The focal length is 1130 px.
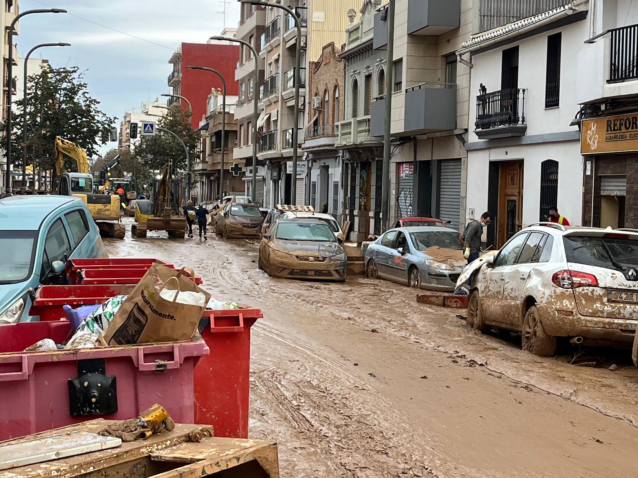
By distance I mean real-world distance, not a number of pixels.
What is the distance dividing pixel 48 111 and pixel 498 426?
45530 millimetres

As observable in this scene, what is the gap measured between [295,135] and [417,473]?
116 ft

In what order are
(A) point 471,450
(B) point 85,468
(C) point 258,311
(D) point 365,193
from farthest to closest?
1. (D) point 365,193
2. (A) point 471,450
3. (C) point 258,311
4. (B) point 85,468

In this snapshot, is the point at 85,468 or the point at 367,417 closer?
the point at 85,468

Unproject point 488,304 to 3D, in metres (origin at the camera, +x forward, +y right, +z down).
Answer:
(15.56, 2.31, 0.90)

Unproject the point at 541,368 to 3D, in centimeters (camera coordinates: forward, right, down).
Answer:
(1280, 249, 145)

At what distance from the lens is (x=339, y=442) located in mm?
8790

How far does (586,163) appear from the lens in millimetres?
25845

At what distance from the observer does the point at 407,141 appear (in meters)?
39.9

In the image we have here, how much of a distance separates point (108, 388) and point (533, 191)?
2499cm

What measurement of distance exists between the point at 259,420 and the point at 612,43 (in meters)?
16.8

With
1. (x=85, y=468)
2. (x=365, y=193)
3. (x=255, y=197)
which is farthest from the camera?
(x=255, y=197)

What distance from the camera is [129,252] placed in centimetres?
3390

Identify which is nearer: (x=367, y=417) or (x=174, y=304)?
(x=174, y=304)

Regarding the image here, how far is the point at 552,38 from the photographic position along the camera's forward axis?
28.8 m

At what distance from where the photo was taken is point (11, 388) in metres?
5.48

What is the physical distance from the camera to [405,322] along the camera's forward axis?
17.2m

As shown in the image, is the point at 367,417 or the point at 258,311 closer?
the point at 258,311

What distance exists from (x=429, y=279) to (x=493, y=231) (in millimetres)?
9340

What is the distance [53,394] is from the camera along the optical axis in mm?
5560

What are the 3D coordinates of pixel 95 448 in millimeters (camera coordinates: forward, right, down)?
(3520, -698, 654)

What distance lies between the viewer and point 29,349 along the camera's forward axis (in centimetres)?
588

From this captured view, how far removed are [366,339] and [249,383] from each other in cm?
598
